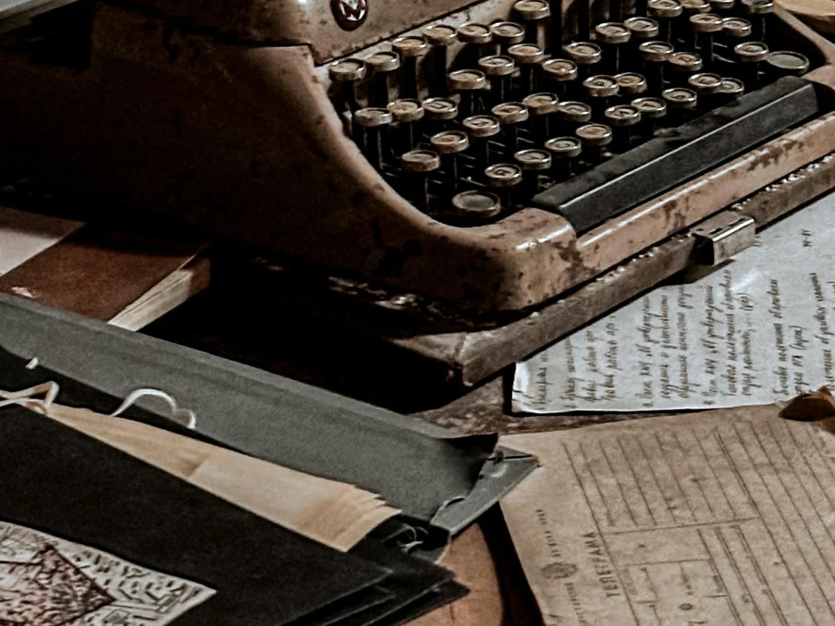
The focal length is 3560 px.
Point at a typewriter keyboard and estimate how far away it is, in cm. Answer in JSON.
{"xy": [579, 97], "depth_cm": 148.7}
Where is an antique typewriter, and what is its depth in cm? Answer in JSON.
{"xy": [429, 71], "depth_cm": 146.6}
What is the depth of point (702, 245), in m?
1.43
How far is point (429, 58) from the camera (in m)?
1.46
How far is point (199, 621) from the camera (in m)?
1.10
